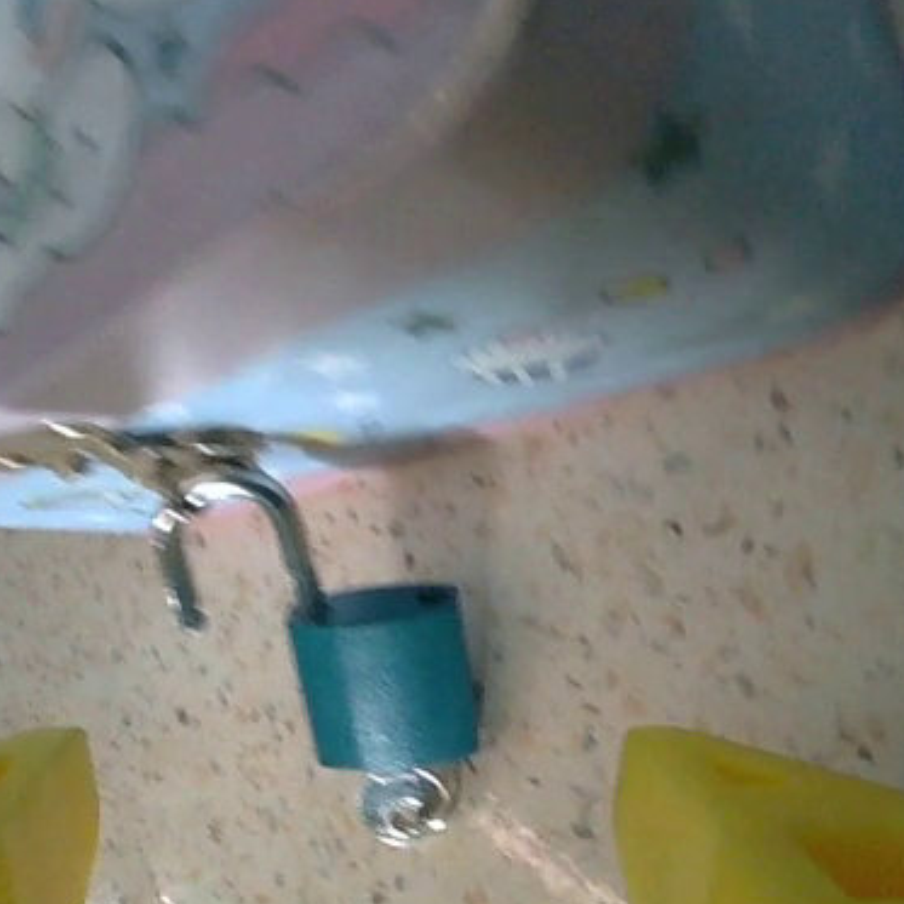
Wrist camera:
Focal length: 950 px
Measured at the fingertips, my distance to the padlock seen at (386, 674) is 3.6 cm.
